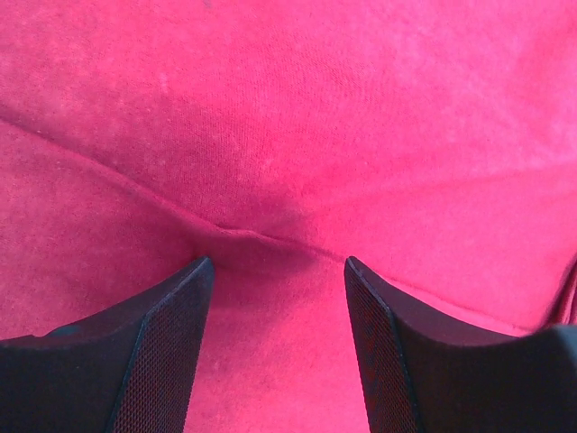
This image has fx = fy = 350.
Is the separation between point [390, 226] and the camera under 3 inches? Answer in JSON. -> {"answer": false}
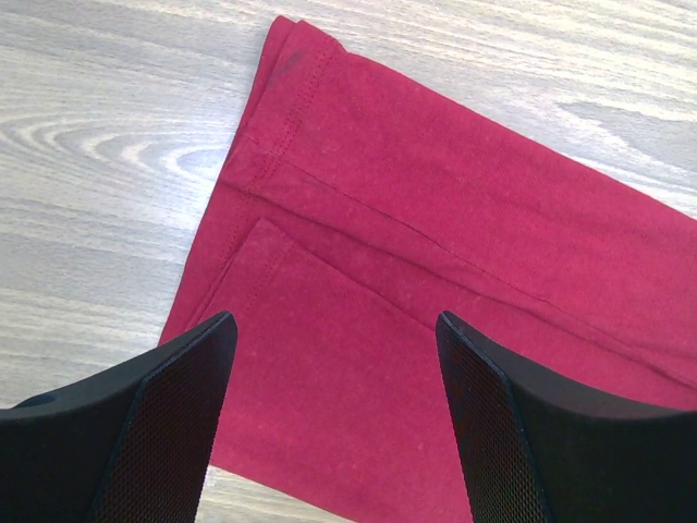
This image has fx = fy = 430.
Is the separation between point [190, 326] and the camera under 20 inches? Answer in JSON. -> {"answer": true}
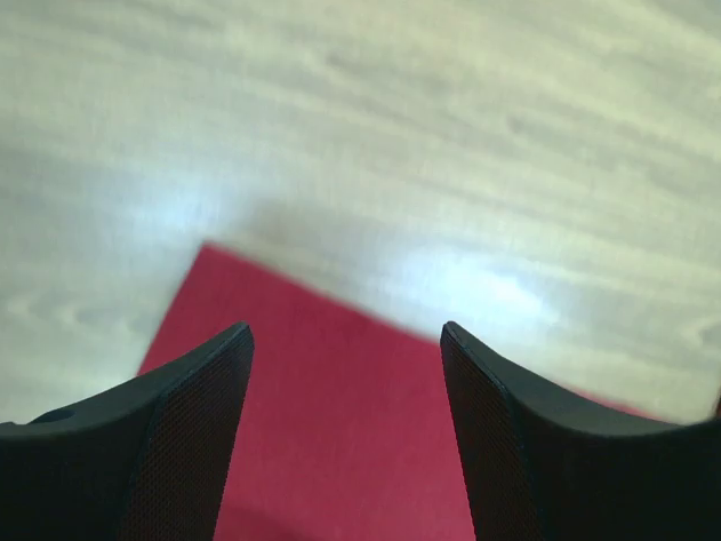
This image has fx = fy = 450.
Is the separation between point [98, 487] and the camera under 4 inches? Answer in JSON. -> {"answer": true}
